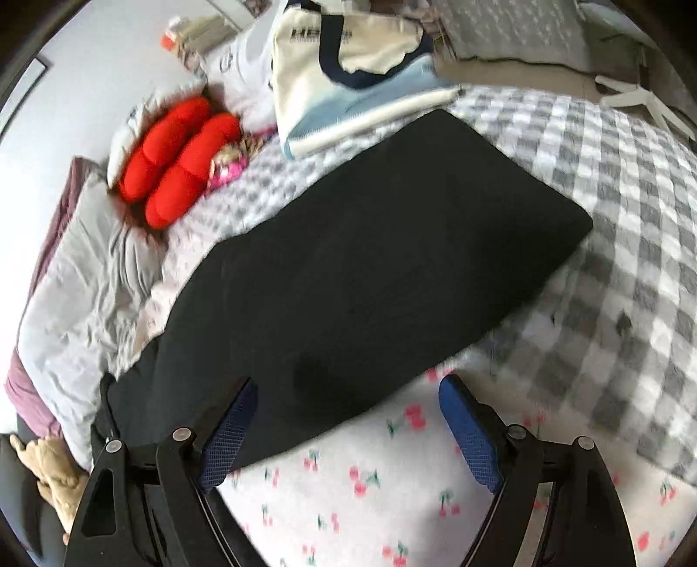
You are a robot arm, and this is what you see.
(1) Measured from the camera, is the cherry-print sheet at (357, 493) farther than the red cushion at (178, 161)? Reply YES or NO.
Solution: NO.
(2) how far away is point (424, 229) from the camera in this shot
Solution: Around 14.0 cm.
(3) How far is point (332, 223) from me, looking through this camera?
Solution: Around 18.1 cm.
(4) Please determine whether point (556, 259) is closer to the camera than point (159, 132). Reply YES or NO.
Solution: YES.
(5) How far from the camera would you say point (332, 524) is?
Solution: Around 9.4 cm.
